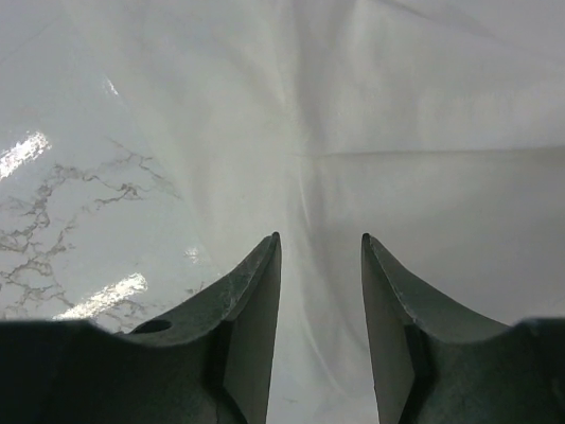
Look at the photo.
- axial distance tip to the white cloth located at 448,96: 2.5 in
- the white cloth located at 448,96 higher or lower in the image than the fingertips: higher
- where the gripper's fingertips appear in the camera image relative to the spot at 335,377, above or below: above
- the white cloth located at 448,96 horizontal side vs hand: right
